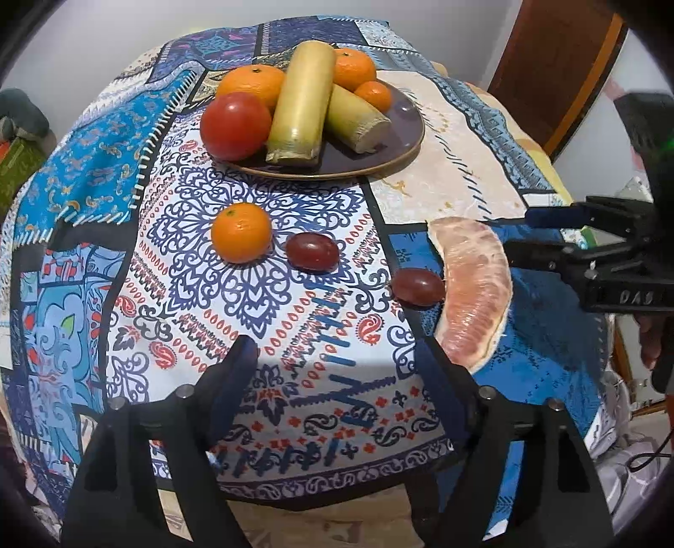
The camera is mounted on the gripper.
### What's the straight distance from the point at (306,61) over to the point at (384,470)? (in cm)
24.9 centimeters

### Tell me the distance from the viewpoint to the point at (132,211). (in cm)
14.9 centimeters

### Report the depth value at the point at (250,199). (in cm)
16.1 centimeters

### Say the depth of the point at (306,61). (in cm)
14.1 centimeters

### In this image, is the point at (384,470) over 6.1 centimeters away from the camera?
yes

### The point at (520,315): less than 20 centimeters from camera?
yes

